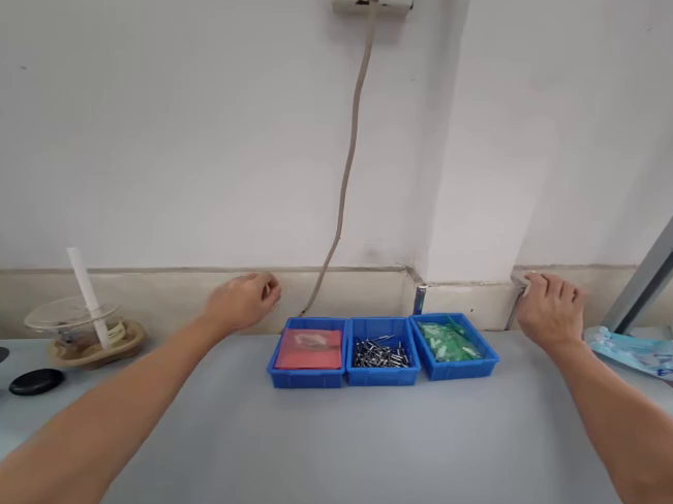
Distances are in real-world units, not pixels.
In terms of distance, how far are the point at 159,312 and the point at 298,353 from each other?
1.229ft

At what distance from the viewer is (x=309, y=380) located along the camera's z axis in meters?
0.42

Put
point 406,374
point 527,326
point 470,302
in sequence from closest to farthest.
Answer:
1. point 406,374
2. point 527,326
3. point 470,302

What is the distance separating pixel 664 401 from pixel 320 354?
1.591 feet

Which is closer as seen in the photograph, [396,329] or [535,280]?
[535,280]

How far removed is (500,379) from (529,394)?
0.142 feet

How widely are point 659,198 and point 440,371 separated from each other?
0.53m

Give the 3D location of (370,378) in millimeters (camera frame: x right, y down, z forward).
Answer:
(45, 224, 401)

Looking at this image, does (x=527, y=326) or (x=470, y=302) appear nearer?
(x=527, y=326)

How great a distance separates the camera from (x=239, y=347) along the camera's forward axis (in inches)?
20.94

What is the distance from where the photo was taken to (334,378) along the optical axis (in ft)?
1.34

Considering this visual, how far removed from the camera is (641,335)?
1.733 ft

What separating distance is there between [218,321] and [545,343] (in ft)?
1.57

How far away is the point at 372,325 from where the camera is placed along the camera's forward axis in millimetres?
535

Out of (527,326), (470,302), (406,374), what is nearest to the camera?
(406,374)

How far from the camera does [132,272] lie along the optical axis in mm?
625

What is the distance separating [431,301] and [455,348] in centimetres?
13.9

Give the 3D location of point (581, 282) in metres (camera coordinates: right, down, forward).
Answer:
(0.499, 0.079, 0.598)

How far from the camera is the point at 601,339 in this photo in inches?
18.27

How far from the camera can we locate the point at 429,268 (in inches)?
20.22

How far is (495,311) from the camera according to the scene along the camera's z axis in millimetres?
538

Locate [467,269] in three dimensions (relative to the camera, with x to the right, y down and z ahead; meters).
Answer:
(0.213, 0.037, 0.506)
